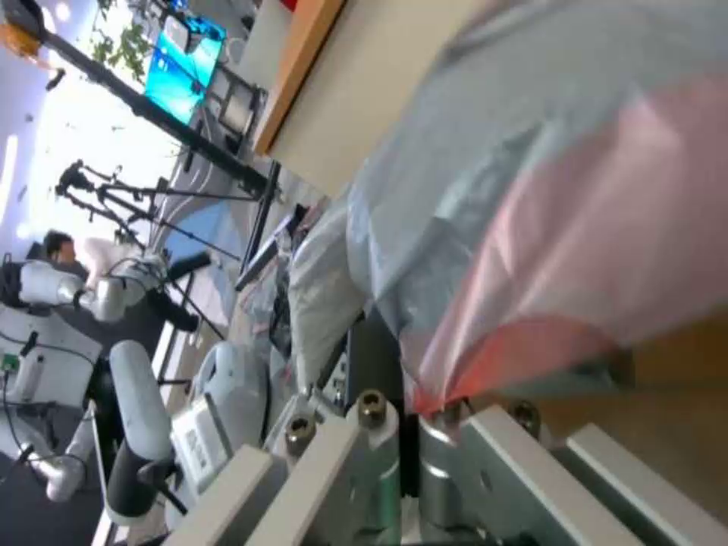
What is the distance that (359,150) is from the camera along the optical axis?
46.1cm

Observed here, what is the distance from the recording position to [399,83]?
0.391m

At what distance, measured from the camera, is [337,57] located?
1.228ft

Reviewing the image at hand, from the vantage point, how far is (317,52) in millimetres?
372

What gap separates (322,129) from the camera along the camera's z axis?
1.447ft

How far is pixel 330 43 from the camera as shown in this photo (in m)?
0.364

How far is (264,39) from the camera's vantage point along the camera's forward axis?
3.316 ft

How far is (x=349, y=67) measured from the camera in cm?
38.0

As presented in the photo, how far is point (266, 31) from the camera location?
1.008m
